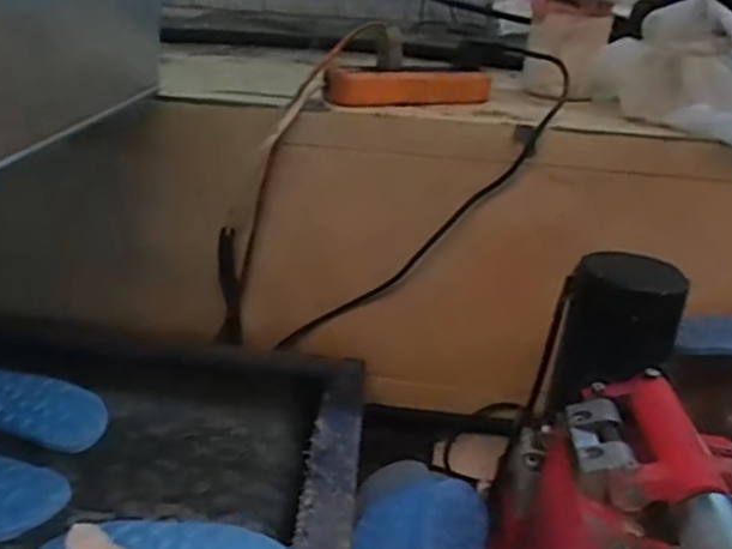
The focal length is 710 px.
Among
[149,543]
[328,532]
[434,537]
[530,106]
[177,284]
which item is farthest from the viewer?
[530,106]

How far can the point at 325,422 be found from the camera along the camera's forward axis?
67.6cm

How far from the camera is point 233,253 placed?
73.0cm

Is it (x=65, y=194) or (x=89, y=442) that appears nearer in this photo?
(x=89, y=442)

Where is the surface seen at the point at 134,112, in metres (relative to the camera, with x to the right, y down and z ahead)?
(-0.225, -0.158, 0.675)

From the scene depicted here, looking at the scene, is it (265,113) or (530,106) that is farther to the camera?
(530,106)

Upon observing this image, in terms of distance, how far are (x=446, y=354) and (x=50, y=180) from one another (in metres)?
0.478

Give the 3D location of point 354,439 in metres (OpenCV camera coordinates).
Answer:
(-0.011, 0.152, 0.652)

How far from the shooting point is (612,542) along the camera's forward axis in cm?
43.6

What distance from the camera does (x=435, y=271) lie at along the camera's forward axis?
0.824 m

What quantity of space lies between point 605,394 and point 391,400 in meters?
0.381

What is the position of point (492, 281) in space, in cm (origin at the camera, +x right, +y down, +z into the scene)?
(14.0, 0.7, 79.2)

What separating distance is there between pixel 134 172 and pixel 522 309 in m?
0.436

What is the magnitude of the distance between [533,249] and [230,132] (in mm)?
335

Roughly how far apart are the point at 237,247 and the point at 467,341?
0.291 m

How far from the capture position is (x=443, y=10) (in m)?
1.630

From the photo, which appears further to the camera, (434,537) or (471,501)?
(471,501)

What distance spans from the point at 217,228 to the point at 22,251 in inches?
8.22

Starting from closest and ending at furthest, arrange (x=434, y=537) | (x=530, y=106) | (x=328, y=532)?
(x=328, y=532) → (x=434, y=537) → (x=530, y=106)

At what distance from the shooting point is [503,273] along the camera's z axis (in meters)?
0.784

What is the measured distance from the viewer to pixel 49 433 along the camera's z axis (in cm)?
61.3

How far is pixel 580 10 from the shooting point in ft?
2.497

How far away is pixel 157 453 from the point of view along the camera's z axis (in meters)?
0.619
